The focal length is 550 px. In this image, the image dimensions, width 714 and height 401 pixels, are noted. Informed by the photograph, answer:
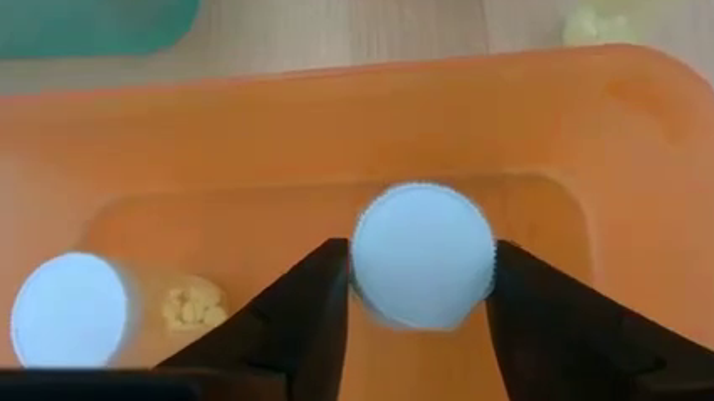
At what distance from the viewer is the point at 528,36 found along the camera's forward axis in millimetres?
178

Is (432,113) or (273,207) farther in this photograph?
(273,207)

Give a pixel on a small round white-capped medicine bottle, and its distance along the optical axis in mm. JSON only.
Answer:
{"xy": [424, 255], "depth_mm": 99}

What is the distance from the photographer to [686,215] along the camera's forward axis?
11.0cm

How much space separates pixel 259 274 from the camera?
175mm

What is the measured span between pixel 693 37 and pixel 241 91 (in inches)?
5.75

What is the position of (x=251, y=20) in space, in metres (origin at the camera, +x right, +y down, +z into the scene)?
(-0.038, -0.065, 0.194)

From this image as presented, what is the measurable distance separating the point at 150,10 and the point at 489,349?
14.9 cm

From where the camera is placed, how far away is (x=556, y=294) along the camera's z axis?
3.12 inches

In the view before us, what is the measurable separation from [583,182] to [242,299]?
0.112 meters

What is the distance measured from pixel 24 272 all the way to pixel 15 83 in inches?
3.04

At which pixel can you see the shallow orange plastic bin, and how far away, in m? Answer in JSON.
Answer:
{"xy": [632, 173], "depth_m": 0.144}

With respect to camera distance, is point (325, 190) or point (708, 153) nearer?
point (708, 153)

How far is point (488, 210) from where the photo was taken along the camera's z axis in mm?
167

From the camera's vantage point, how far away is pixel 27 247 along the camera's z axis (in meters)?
0.173

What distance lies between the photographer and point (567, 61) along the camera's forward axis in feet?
0.348

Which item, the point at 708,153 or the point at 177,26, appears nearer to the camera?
the point at 708,153

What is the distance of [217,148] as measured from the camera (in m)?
0.152

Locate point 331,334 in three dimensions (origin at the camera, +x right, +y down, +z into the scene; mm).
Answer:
(-4, 21, 85)
